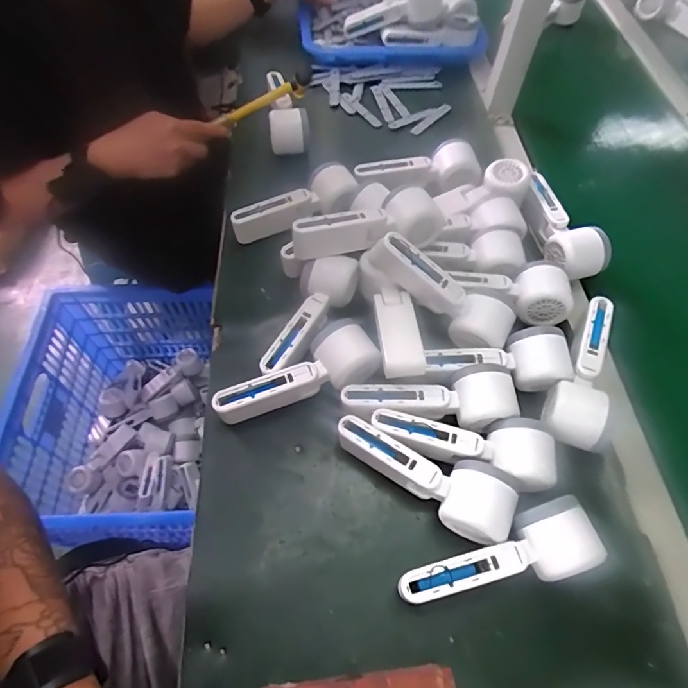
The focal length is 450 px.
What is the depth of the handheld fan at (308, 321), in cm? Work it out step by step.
Opposite edges: (354, 258), (262, 373)
Real size ≈ 15.8 cm
Apparent size = √((354 - 262)² + (373 - 258)²) = 147 px
Depth = focal length · real size / apparent size = 450 · 15.8 / 147 = 48.4 cm
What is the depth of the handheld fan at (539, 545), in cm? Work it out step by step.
Opposite edges: (404, 600), (591, 522)
Real size ≈ 16.8 cm
Apparent size = √((591 - 404)² + (600 - 522)²) = 203 px
Depth = focal length · real size / apparent size = 450 · 16.8 / 203 = 37.2 cm
